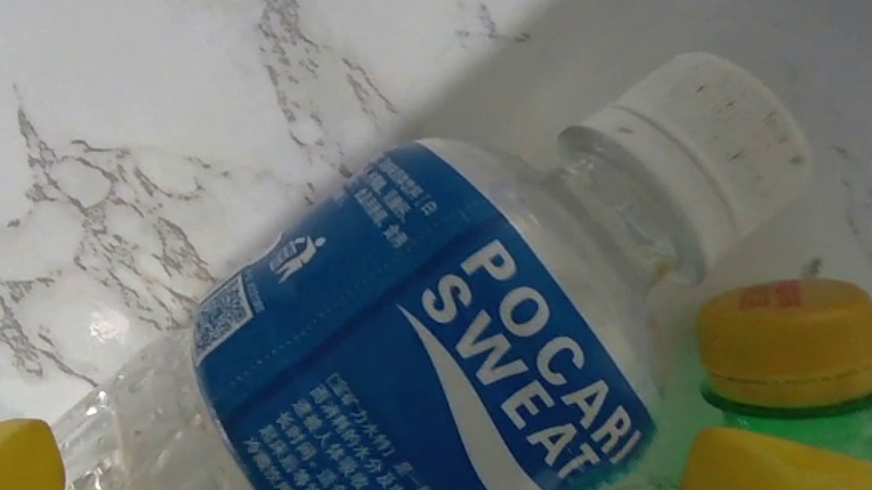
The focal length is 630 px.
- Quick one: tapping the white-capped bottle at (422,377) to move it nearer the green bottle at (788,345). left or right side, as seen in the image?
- left
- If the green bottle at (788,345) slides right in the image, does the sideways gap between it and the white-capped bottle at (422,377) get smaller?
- no
